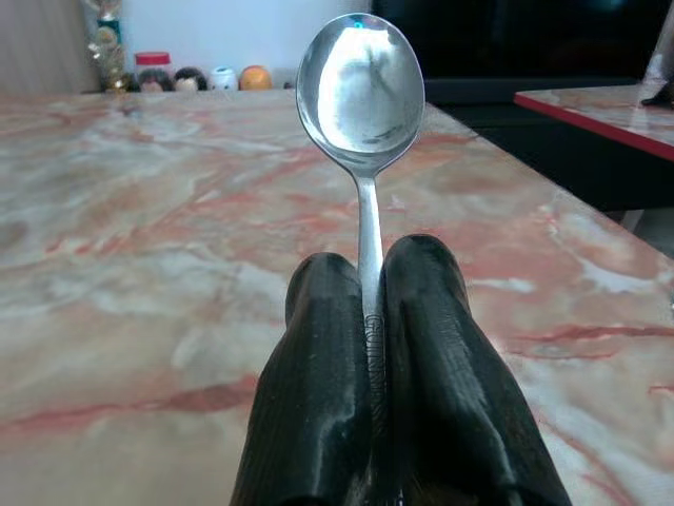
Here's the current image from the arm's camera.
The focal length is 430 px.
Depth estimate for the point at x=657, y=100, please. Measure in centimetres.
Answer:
73 cm.
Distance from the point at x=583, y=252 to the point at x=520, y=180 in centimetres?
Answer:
14 cm.
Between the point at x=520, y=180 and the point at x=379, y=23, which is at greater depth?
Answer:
The point at x=520, y=180.
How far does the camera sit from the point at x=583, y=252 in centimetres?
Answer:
32 cm.
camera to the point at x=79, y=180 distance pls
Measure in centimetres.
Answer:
42 cm.
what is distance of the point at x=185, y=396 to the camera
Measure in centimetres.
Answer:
20 cm.
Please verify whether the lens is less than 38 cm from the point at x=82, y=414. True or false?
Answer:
True.
